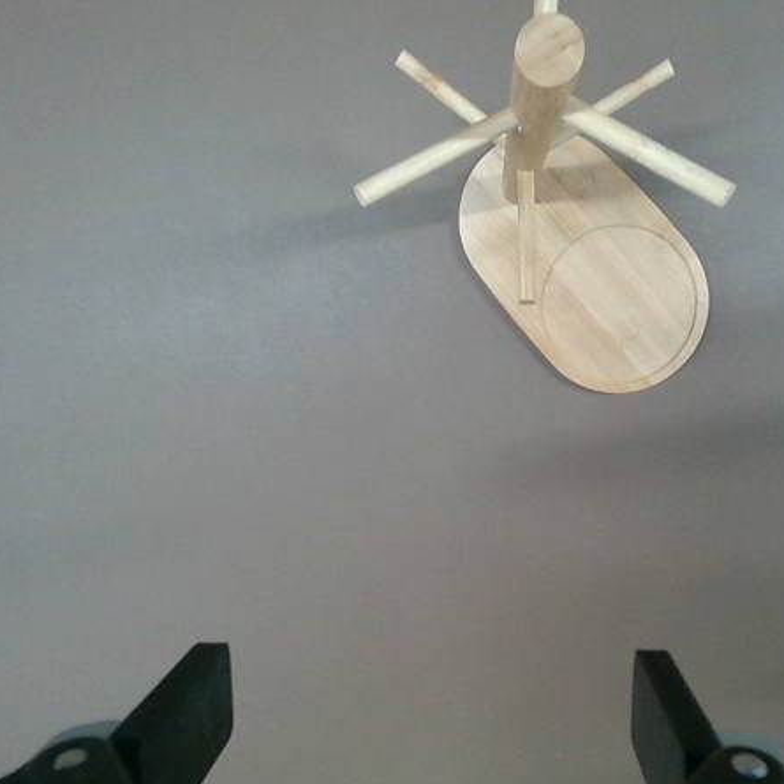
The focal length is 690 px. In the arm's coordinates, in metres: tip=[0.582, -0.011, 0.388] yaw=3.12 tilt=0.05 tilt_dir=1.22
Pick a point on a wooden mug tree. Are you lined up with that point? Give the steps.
Wooden mug tree: at (589, 268)
Spot straight below the gripper: (471, 439)
Offset right in the picture ~ 0.092 m
Offset up in the picture ~ 0.133 m
Picture right, in the arm's axes = (cos(yaw), sin(yaw)) = (cos(3.12), sin(3.12)) = (-1.000, 0.022)
Picture up, in the arm's axes = (-sin(yaw), cos(yaw)) = (-0.022, -1.000)
Move = offset right * picture right + offset up * picture up = 0.092 * (-1.000, 0.022) + 0.133 * (-0.022, -1.000) = (-0.095, -0.131) m
Target = tip + move = (0.582, -0.011) + (-0.095, -0.131) = (0.487, -0.142) m
Length of the move = sqrt((-0.095)**2 + (-0.131)**2) = 0.162 m
Lined up (within 0.02 m)? 0.162 >= 0.02, so no
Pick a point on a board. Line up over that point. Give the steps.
Board: at (617, 316)
Spot straight below the gripper: (471, 439)
Offset right in the picture ~ 0.115 m
Offset up in the picture ~ 0.098 m
Picture right, in the arm's axes = (cos(yaw), sin(yaw)) = (cos(3.12), sin(3.12)) = (-1.000, 0.022)
Picture up, in the arm's axes = (-sin(yaw), cos(yaw)) = (-0.022, -1.000)
Move = offset right * picture right + offset up * picture up = 0.115 * (-1.000, 0.022) + 0.098 * (-0.022, -1.000) = (-0.117, -0.095) m
Target = tip + move = (0.582, -0.011) + (-0.117, -0.095) = (0.465, -0.106) m
Length of the move = sqrt((-0.117)**2 + (-0.095)**2) = 0.151 m
Lined up already (within 0.02 m)? 0.151 >= 0.02, so no
